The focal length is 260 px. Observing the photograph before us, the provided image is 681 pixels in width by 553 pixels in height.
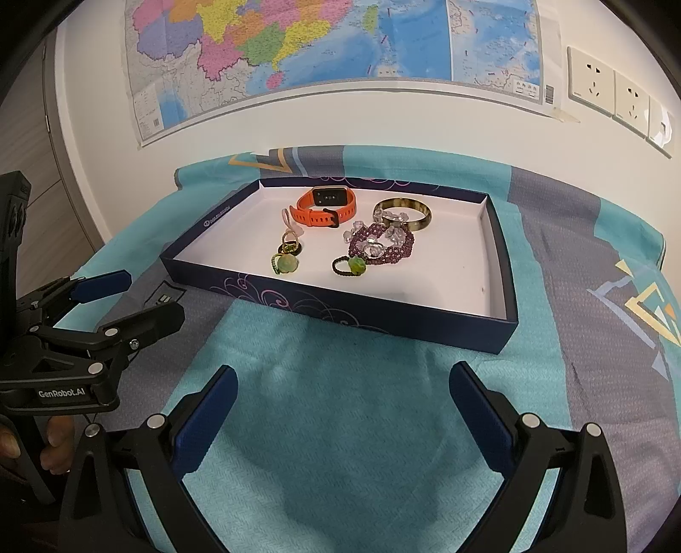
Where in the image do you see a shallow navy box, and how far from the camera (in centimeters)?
[324, 304], 16.4 centimeters

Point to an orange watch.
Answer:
[326, 205]

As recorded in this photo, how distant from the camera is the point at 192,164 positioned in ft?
1.563

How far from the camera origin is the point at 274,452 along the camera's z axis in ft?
0.380

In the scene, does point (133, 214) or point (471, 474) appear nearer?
point (471, 474)

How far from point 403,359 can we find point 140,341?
5.73 inches

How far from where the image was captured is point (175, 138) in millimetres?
451

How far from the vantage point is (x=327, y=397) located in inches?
5.41

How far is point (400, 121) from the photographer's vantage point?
31.3 centimetres

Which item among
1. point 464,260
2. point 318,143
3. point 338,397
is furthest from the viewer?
point 318,143

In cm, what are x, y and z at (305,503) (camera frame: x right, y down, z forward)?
(-1.7, 10.1, 9.5)

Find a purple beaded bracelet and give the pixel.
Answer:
(385, 243)

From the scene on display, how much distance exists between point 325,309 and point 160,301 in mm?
170

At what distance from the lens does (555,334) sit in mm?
143

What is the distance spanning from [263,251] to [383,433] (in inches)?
7.64

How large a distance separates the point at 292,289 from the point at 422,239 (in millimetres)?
137

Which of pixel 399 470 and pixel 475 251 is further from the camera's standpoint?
pixel 475 251

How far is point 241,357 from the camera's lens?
0.529 feet

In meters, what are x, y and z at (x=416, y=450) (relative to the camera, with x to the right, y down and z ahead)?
(0.038, 0.078, 0.110)

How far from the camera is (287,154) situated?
391 mm

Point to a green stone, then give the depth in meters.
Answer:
[351,265], 0.201 meters

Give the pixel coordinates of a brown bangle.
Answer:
(402,211)
